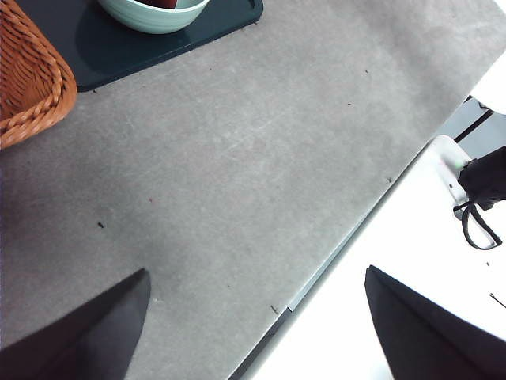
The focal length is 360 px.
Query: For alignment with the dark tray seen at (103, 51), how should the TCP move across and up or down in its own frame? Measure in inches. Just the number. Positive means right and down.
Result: [-5.7, -2.9]
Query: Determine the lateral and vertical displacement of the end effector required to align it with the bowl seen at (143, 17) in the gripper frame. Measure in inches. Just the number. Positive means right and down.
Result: [-4.0, -4.0]
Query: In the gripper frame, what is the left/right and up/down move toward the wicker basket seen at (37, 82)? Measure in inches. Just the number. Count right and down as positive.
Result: [-6.1, -2.1]
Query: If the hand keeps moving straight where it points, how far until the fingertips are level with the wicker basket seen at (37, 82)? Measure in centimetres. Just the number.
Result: 15.8
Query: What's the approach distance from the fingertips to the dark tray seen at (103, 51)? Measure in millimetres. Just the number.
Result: 251
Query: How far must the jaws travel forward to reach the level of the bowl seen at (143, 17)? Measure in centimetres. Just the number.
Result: 23.9
